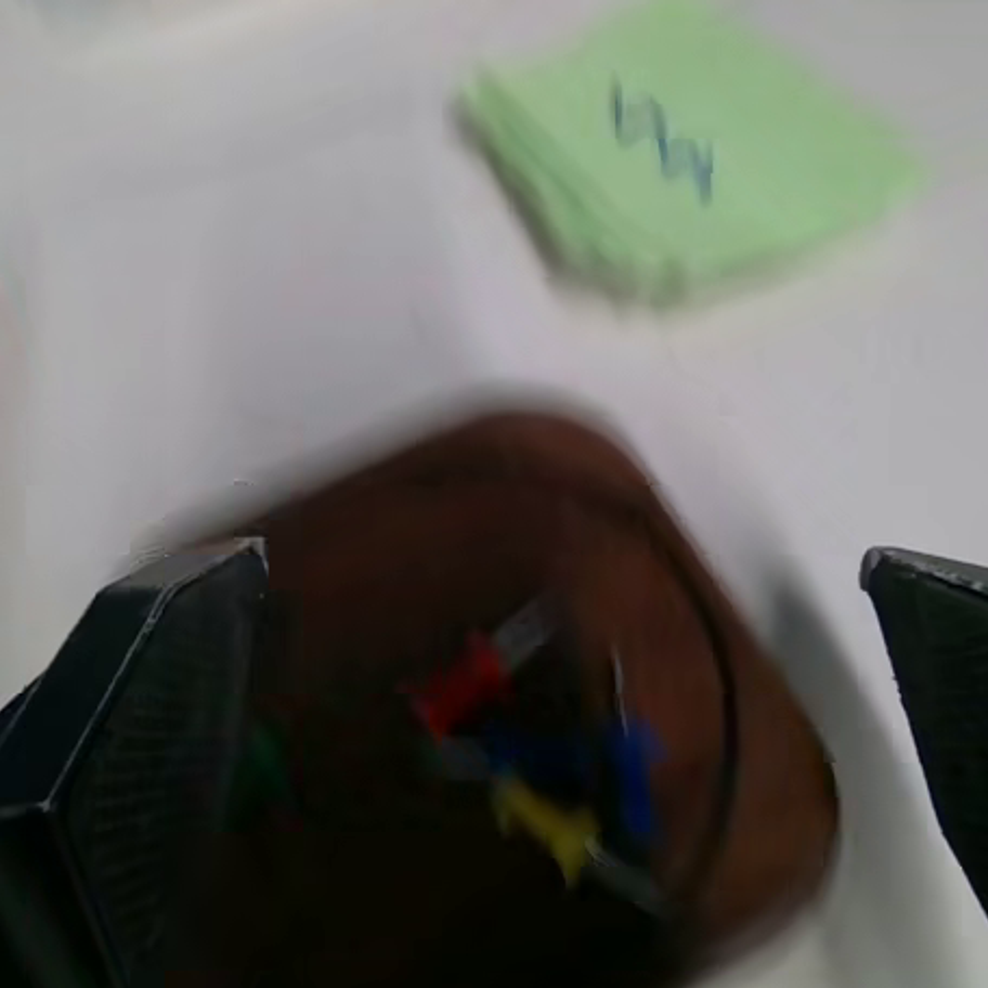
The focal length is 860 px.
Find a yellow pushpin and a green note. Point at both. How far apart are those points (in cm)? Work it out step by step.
Yellow pushpin: at (564, 833), depth ≈ 11.1 cm
Green note: at (681, 157), depth ≈ 17.2 cm
Offset across the image ≈ 11.9 cm
Depth offset = 17.2 − 11.1 = 6.1 cm
Straight-line distance = √(offset across the image² + depth offset²) = √(11.9² + 6.1²) = 13.4 cm
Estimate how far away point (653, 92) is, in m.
0.185
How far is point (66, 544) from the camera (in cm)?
16.2
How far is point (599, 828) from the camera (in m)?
0.109
